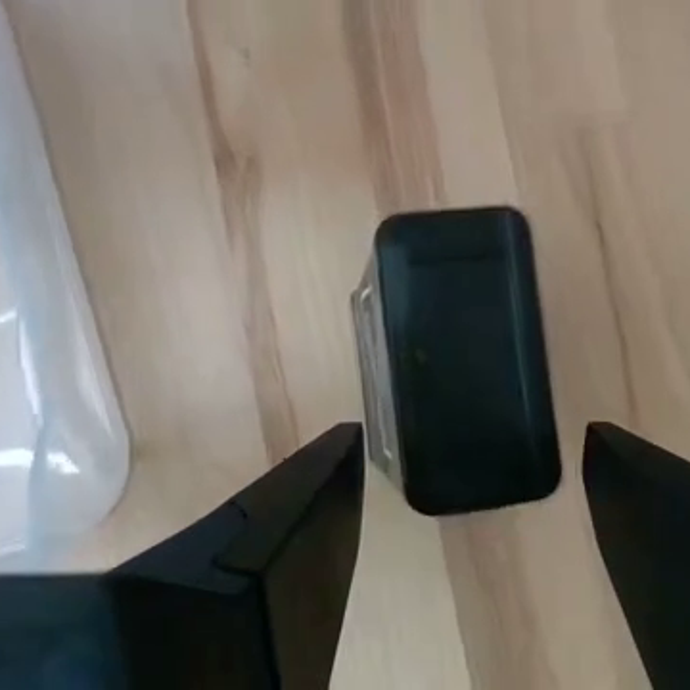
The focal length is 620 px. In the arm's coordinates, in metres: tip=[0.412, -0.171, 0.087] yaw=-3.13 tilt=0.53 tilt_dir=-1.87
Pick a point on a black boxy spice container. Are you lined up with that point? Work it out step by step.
Black boxy spice container: at (457, 355)
Where the gripper would land: (464, 459)
Error right in the image: about -0.002 m
Error up in the image: about 0.018 m
Image right, in the arm's axes = (cos(yaw), sin(yaw)) = (cos(-3.13), sin(-3.13)) = (-1.000, -0.012)
Image up, in the arm's axes = (-sin(yaw), cos(yaw)) = (0.012, -1.000)
Move = error right * image right + error up * image up = -0.002 * (-1.000, -0.012) + 0.018 * (0.012, -1.000) = (0.002, -0.018) m
New position = tip + move = (0.412, -0.171) + (0.002, -0.018) = (0.414, -0.189) m
Length of the move = sqrt(0.002^2 + (-0.018)^2) = 0.018 m
Lined up (within 0.02 m)? 0.018 < 0.02, so yes
